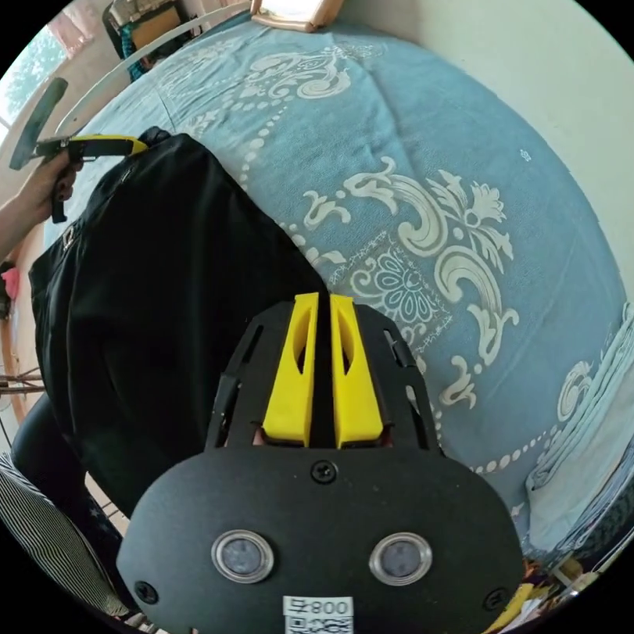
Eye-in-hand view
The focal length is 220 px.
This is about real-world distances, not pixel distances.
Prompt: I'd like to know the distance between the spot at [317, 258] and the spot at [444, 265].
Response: Straight line: 12.9 cm.

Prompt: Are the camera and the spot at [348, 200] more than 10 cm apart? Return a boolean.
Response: true

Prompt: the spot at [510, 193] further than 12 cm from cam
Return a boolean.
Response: true

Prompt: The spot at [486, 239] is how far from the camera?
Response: Its depth is about 19.2 cm.

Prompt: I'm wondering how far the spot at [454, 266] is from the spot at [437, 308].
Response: 4.9 cm or so.

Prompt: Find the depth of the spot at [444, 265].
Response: It's about 19.6 cm away.

